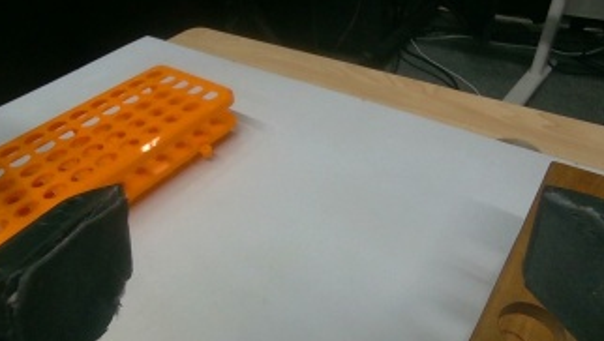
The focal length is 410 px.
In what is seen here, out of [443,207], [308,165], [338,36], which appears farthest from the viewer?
[338,36]

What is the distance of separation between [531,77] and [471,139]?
141.1 centimetres

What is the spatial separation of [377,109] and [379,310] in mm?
228

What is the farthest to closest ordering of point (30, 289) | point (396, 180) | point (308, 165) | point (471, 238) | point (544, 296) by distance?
1. point (308, 165)
2. point (396, 180)
3. point (471, 238)
4. point (544, 296)
5. point (30, 289)

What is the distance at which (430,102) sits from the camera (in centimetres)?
46.3

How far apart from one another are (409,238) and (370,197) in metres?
0.050

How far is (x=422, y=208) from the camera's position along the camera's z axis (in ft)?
1.039

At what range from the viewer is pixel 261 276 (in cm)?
28.2

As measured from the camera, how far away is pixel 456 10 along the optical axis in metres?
1.836

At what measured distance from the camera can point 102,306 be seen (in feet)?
0.238

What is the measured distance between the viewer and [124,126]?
14.01 inches

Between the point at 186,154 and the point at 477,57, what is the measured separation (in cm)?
172.2

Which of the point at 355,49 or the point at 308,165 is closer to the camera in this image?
the point at 308,165

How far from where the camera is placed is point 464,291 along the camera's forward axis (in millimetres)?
261

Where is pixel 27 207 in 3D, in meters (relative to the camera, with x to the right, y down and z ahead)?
(-0.201, 0.027, 0.288)

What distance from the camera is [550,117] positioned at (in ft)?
1.389

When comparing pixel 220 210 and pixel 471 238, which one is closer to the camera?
pixel 471 238

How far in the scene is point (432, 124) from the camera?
39.6 cm

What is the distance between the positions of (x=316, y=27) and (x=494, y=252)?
1459 mm

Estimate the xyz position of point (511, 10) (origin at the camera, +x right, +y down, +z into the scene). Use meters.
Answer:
(0.948, -0.728, 1.895)

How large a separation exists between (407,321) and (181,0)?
1.452 meters

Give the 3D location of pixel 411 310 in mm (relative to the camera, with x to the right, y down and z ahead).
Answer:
(68, 87, 254)

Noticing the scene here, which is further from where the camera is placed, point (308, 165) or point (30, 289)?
point (308, 165)
